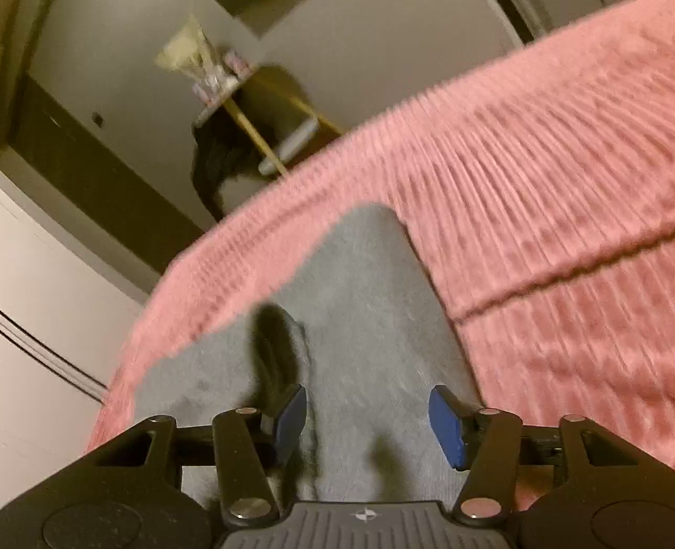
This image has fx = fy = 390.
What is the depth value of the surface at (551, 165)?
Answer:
24 centimeters.
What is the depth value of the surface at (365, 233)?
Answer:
28 centimeters.
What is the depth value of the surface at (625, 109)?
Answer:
21 centimeters.
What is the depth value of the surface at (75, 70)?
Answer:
186 centimeters.
